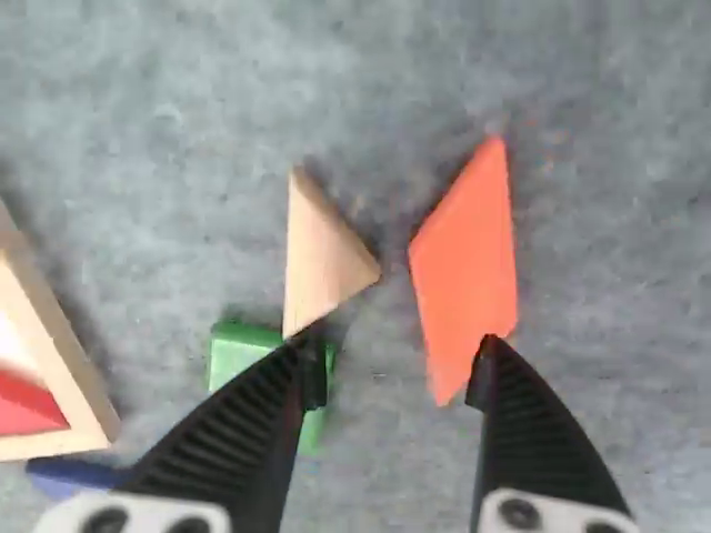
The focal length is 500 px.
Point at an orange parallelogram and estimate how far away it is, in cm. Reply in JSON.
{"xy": [466, 260], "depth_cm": 12.9}
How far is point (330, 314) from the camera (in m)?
0.145
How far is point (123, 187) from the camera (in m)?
0.133
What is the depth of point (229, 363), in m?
0.145
